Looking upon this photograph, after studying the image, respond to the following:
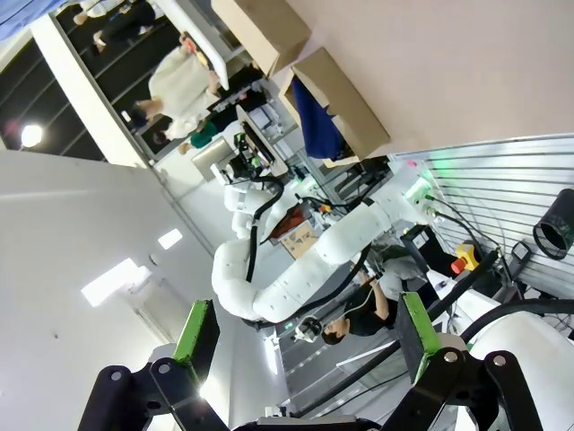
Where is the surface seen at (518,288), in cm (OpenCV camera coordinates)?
(55.1, 15.8, 62.9)

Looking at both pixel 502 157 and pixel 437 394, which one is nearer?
pixel 437 394

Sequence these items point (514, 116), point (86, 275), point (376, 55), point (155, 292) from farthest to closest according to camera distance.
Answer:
point (155, 292) > point (86, 275) > point (376, 55) > point (514, 116)

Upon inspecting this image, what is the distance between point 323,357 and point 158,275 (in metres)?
2.599

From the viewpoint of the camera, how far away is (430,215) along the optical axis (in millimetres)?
931

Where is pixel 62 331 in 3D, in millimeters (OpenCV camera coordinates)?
(-1375, 671, 1590)

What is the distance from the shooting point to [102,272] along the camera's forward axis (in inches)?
93.94

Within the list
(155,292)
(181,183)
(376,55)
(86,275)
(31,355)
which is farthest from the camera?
(181,183)

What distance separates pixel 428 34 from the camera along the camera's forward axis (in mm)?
344

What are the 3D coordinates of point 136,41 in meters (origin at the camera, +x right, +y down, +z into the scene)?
(-2.829, -3.394, 5.052)

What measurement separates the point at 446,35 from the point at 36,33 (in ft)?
23.952

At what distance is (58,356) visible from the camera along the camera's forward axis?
1.445 meters

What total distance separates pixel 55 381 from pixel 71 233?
135.7cm

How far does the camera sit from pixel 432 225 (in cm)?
111.1

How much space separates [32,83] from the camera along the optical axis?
14.665ft

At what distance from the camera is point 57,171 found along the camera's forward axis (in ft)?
8.567

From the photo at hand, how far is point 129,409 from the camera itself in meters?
0.083

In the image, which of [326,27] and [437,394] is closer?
[437,394]

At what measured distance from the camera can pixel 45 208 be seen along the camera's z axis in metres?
2.137

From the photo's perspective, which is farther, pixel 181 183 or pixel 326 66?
pixel 181 183

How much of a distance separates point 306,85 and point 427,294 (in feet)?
9.400

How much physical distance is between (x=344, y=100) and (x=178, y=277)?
3.351m

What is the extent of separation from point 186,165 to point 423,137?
17.666 feet
